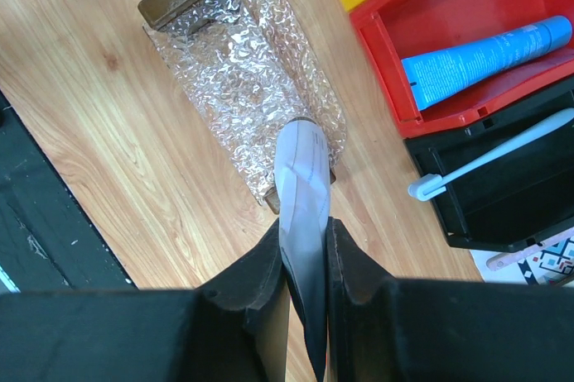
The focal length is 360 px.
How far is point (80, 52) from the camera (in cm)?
34.2
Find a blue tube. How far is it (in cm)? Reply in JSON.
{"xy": [443, 71], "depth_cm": 30.1}
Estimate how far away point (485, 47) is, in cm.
29.7
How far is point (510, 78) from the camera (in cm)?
29.1
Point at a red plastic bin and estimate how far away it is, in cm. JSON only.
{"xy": [414, 20], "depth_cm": 32.8}
